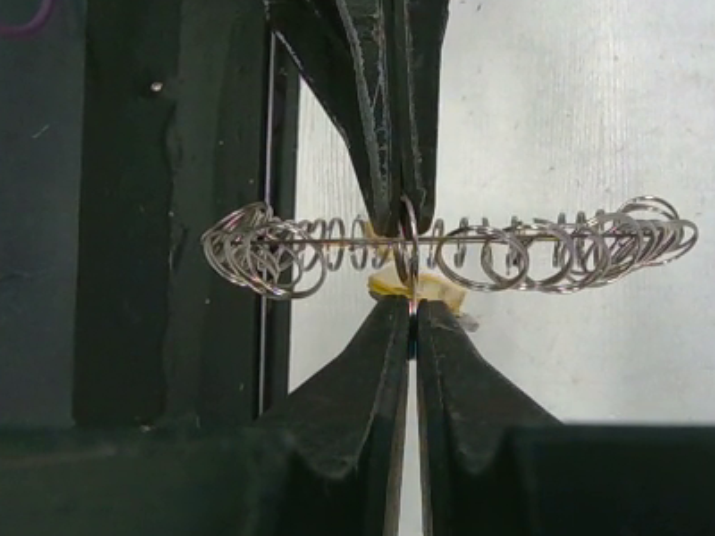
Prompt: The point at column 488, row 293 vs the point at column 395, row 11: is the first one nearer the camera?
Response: no

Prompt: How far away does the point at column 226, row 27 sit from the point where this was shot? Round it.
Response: 20 inches

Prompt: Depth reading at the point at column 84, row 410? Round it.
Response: 21 inches

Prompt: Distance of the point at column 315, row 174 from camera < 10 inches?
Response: no

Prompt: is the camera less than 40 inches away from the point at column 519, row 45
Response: yes

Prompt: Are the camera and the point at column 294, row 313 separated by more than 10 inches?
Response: yes

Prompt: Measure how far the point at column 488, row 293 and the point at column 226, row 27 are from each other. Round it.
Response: 10 inches

